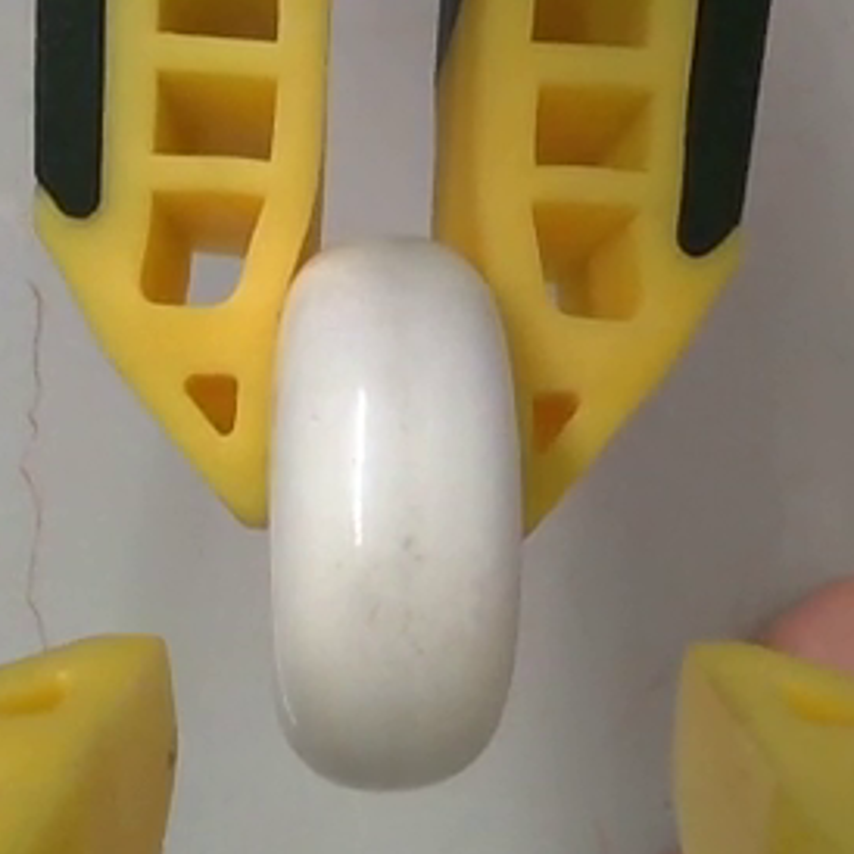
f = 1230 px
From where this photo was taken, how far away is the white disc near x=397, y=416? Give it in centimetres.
Roughly 9.3 cm.

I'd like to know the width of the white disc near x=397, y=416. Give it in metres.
Close to 0.019 m.

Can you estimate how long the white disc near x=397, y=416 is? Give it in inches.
Approximately 1.7 in.

